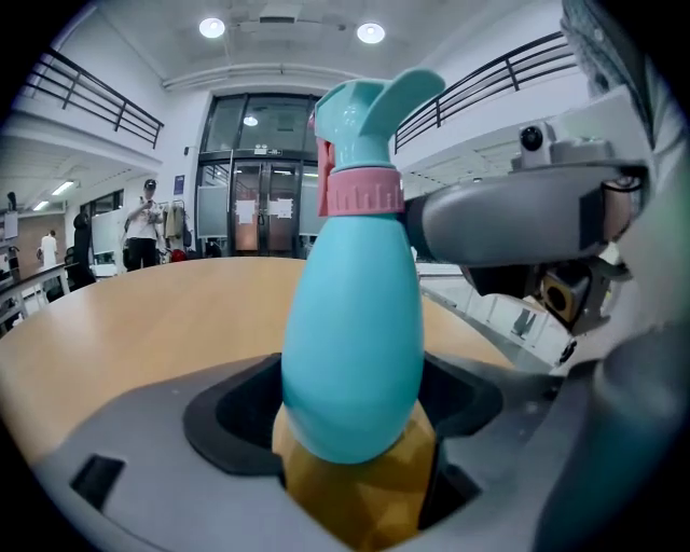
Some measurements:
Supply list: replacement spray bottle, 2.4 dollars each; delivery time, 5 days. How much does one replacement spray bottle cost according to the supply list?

One replacement spray bottle costs 2.4 dollars.

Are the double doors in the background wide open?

No, they are shut

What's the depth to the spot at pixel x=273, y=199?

3.07 metres.

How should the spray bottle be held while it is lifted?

Upright, gripped gently around its body

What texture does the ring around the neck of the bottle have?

It has raised vertical ridges around it.

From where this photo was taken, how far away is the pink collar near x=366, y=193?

0.07 metres.

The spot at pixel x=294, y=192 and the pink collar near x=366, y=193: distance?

3.70 metres.

